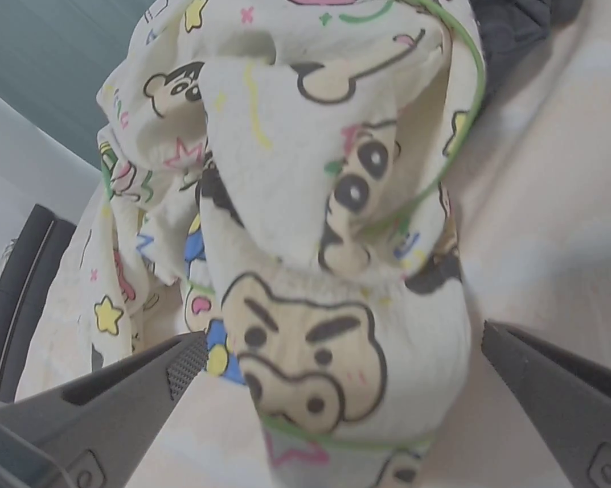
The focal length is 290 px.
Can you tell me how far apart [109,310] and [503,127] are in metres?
0.227

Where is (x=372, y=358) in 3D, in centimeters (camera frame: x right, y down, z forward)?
(1.6, 2.9, 7.2)

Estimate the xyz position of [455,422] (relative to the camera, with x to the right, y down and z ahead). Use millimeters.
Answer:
(44, 58, 80)

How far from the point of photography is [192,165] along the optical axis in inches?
5.88

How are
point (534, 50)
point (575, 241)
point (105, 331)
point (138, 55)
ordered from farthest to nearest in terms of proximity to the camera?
point (105, 331), point (138, 55), point (534, 50), point (575, 241)

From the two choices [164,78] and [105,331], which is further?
[105,331]

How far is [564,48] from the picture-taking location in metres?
0.088

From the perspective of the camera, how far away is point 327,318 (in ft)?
0.246

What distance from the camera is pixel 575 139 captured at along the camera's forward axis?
3.13 inches

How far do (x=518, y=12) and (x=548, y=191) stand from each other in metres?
0.087

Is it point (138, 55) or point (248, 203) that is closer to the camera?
point (248, 203)

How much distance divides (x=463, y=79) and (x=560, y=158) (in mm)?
52

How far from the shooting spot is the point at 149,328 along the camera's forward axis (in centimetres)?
20.4

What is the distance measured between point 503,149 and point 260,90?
97 millimetres

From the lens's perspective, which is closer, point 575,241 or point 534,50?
point 575,241

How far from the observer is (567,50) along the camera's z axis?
8.7 cm

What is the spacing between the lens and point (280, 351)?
0.243 ft

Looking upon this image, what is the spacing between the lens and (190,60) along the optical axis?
4.60 inches

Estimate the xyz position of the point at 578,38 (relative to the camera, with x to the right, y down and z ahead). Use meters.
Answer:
(0.133, -0.094, 0.083)

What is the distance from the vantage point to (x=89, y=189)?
74.11 inches

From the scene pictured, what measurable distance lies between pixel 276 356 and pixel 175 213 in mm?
103

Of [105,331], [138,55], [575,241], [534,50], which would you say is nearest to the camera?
[575,241]

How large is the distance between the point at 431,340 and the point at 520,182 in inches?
2.69
